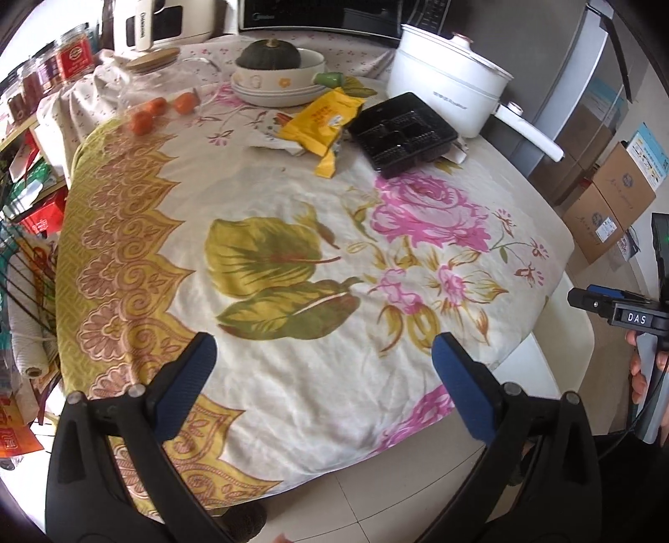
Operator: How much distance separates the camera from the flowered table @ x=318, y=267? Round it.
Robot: about 22 cm
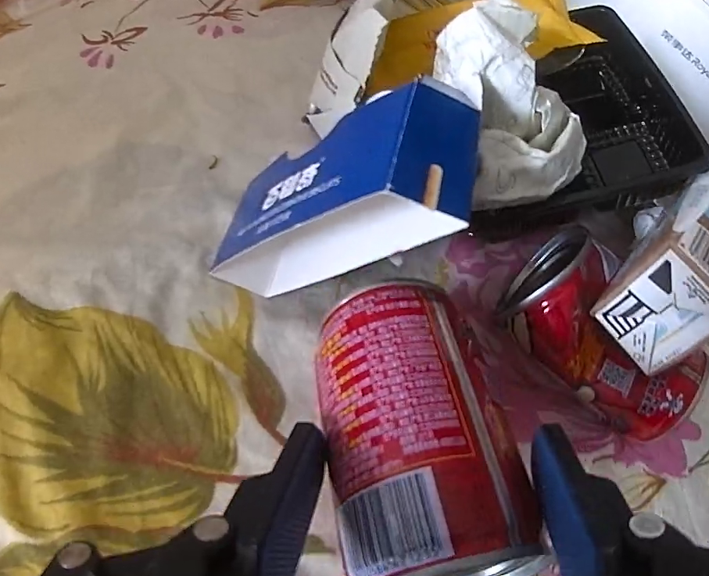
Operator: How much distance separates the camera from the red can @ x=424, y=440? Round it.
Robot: about 10 cm
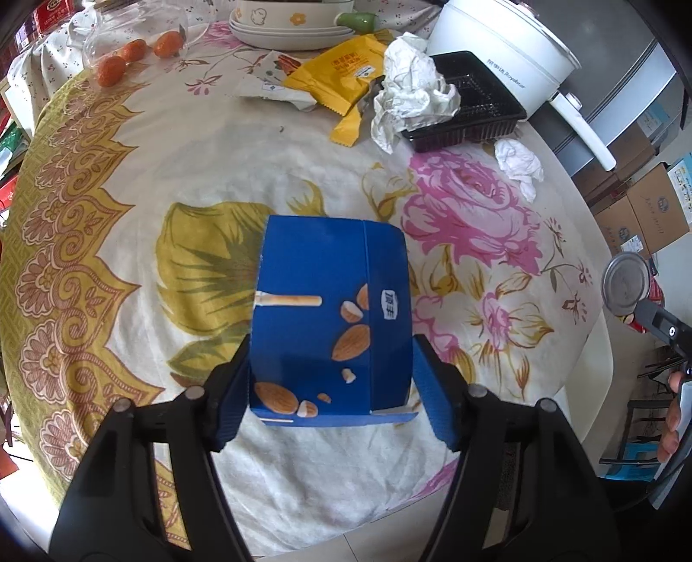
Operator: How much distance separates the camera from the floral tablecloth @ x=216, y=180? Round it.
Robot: about 16 cm
